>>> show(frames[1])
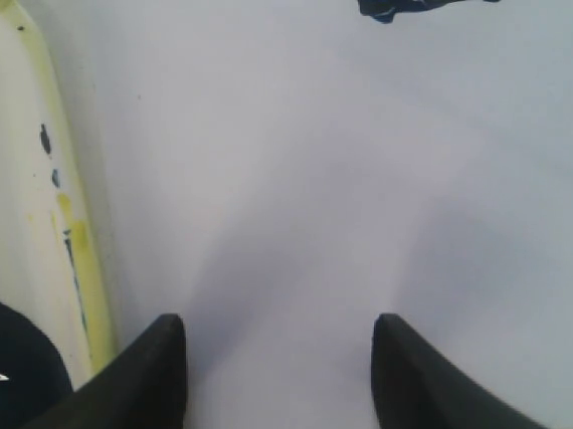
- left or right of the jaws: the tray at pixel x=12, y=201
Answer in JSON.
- {"value": "left"}
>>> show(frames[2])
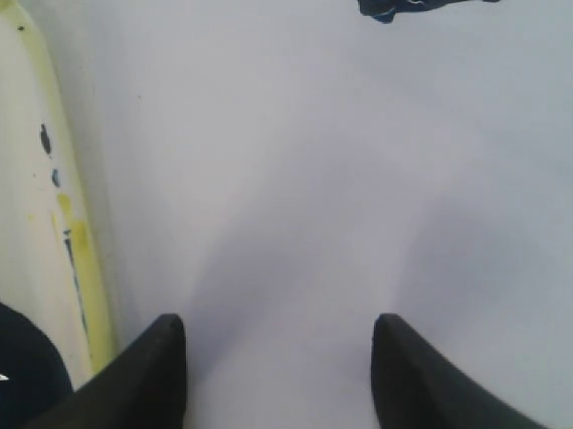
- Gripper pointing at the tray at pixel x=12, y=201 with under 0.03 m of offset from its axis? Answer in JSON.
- {"value": false}
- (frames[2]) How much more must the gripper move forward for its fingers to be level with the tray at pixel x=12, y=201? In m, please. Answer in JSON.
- {"value_m": 0.027}
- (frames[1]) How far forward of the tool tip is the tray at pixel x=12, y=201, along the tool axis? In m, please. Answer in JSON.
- {"value_m": 0.027}
